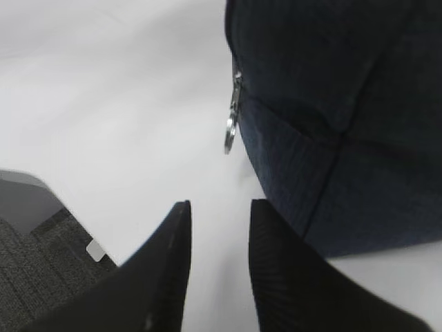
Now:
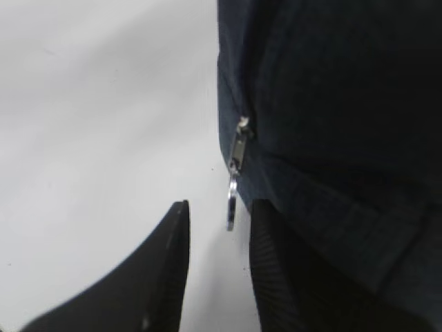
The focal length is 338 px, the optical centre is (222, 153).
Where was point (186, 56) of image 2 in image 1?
hidden
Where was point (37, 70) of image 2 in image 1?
[112, 37]
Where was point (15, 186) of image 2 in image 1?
[87, 120]
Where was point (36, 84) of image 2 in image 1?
[110, 47]
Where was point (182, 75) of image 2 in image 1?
[224, 54]
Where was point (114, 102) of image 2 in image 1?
[167, 69]
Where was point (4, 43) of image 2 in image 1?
[89, 12]
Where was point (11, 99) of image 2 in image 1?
[90, 57]
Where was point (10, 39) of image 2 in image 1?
[94, 9]
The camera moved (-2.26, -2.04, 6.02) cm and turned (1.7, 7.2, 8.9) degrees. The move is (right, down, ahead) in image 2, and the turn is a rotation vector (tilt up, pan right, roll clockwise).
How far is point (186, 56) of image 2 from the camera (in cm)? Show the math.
In image 1: hidden, so can't triangulate
Depth by eye ~ 30.2 cm
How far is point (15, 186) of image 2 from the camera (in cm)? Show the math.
In image 1: (87, 120)
Lens distortion: small
Corrected for the turn = (87, 120) rotated by (-1.7, -7.2, -8.9) degrees = (32, 154)
Shift in y = 154 - 186 = -32 px
Pixels from centre = 154 - 153 = 1 px
Depth = (focal length * move down - pixels from centre * move ahead) / shift = (338 * (-2.04) - 1 * 6.02) / (-32) = (-689.52 - 6.02) / (-32) = -695.54 / (-32) = 21.7 cm
